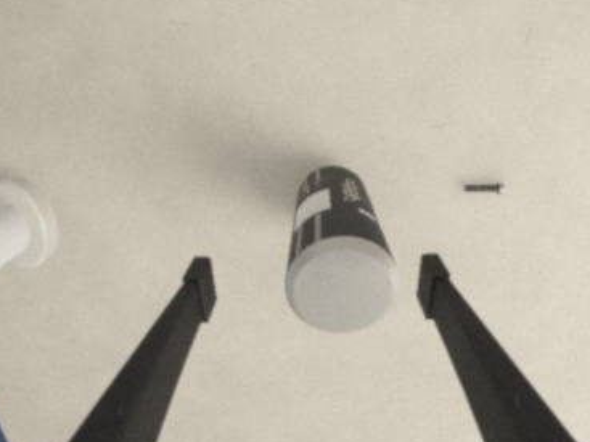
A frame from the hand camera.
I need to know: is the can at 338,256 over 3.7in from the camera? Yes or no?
Yes

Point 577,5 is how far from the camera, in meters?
Maybe 0.222m.

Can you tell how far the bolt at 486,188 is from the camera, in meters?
Its depth is about 0.279m.

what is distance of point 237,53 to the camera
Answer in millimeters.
I'd estimate 258mm.

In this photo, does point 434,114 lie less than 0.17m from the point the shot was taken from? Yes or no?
No

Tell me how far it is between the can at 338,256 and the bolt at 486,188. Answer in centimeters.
Best guess: 17.9cm.

